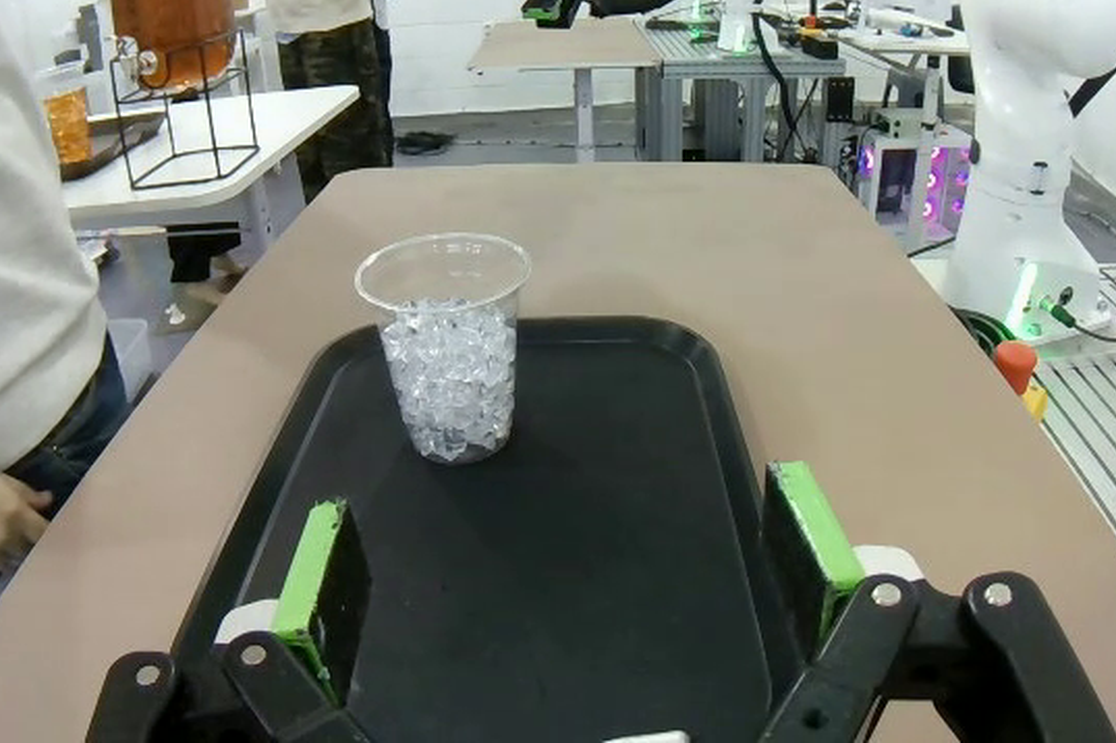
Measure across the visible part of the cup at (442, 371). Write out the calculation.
Real span ≈ 12.8 cm
Opposite edges: (442, 233), (442, 461)
Span in the image = 461 - 233 = 228 px
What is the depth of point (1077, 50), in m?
0.532
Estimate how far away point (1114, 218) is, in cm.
287.5
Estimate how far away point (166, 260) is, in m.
2.758
